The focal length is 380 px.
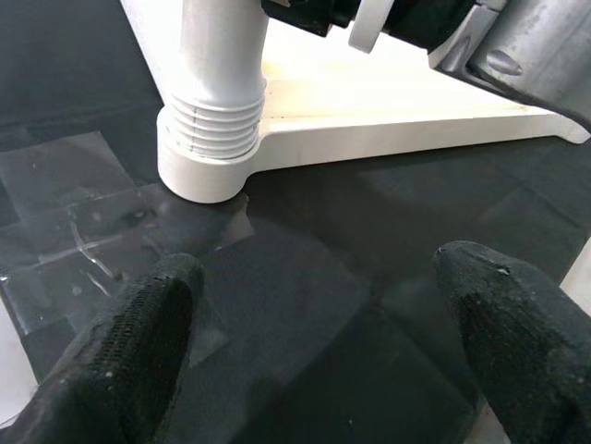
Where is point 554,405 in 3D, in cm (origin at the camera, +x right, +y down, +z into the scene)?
(4.1, 3.0, 6.0)

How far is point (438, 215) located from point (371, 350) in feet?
0.385

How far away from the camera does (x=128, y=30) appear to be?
0.869 ft

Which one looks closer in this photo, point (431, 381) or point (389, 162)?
point (431, 381)

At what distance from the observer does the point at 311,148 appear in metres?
0.226

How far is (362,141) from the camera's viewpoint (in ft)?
0.802

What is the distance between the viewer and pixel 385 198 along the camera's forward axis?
250 mm

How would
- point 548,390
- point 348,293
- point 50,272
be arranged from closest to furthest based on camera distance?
1. point 548,390
2. point 50,272
3. point 348,293

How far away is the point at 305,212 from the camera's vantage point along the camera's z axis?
0.220m

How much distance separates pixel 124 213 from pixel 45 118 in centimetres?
7.4

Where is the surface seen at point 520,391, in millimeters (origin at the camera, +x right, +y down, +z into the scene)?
(40, 31, 67)

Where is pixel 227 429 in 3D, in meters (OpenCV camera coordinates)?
(-0.028, 0.078, 0.140)

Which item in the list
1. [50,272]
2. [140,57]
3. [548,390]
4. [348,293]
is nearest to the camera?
[548,390]

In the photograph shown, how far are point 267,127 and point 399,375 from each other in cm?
14.2

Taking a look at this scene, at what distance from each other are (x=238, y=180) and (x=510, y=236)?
0.662 feet

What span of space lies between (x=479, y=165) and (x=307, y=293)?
211 millimetres

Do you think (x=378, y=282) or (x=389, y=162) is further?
(x=389, y=162)

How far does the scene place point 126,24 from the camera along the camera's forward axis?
0.882 ft

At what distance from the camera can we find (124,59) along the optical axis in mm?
245

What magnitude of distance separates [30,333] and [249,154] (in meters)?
0.120

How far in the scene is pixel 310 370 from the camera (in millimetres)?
165

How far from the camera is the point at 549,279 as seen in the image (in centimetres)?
7.3

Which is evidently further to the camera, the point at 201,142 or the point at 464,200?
the point at 464,200
